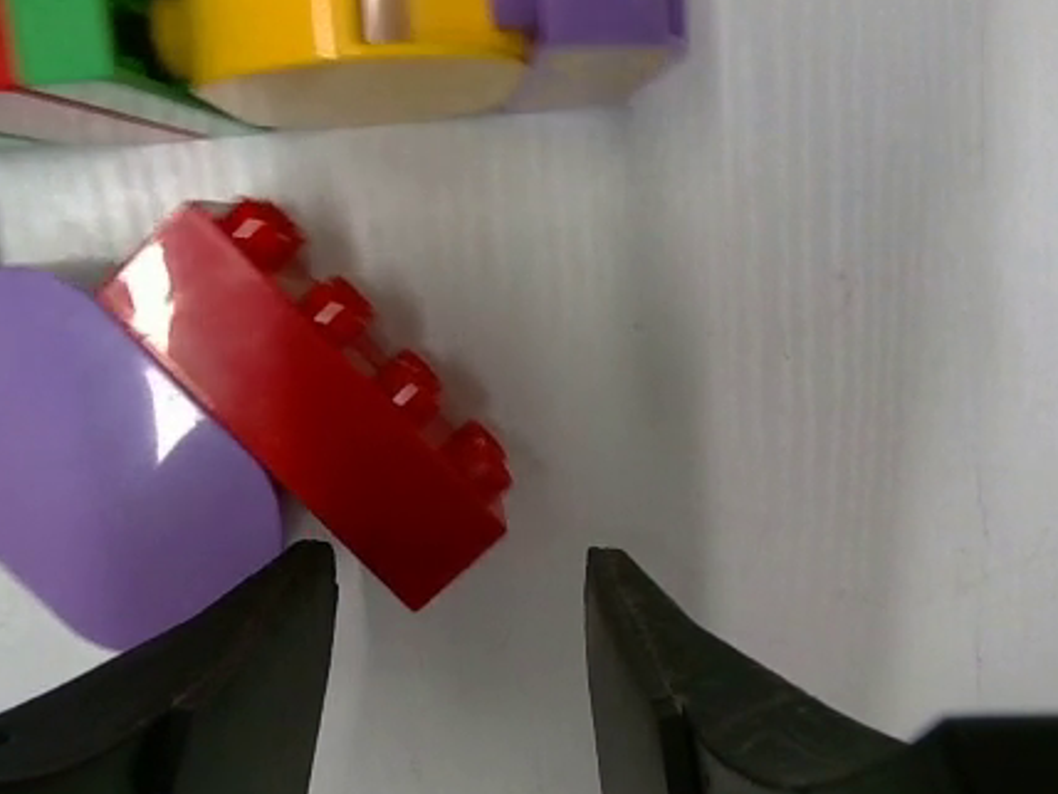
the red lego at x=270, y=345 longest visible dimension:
0.063 m
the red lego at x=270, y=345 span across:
0.025 m
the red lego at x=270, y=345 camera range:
0.133 m
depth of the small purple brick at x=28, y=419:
0.134 m
